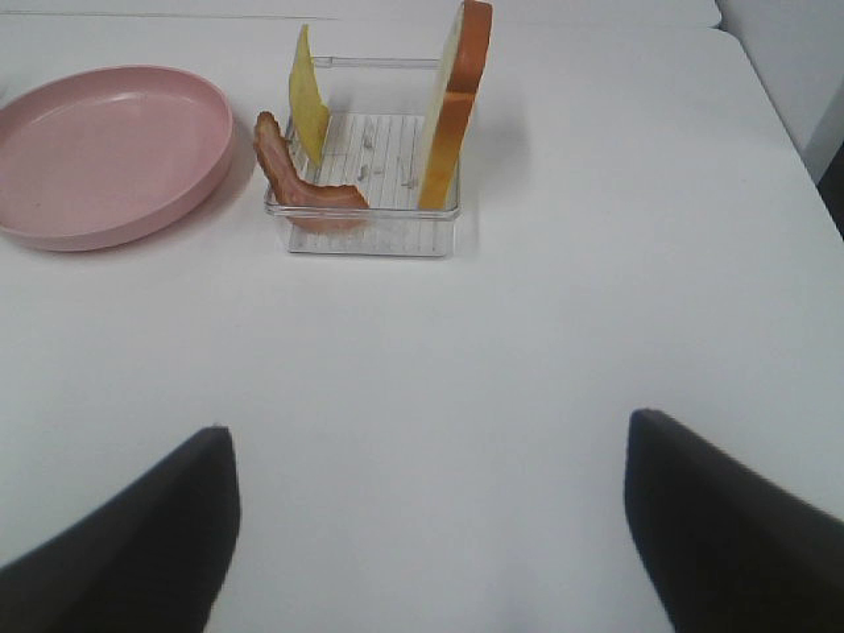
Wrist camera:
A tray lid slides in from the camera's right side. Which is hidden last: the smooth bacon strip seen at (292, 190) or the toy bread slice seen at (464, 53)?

the smooth bacon strip

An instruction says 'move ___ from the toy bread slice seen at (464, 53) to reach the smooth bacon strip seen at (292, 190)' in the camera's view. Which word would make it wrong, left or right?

right

